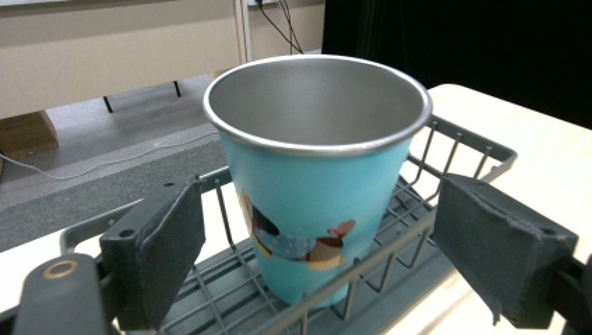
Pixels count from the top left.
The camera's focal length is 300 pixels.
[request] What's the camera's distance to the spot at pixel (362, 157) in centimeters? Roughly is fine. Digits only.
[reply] 9
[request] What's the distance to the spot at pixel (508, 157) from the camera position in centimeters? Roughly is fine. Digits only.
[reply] 18
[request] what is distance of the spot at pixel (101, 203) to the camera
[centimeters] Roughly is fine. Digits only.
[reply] 124
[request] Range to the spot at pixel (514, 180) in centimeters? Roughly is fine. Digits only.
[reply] 32
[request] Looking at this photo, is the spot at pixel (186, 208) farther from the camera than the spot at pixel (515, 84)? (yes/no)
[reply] no
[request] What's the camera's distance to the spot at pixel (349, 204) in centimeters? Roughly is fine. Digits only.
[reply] 11
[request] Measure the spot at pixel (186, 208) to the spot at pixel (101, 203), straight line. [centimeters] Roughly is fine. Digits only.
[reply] 139
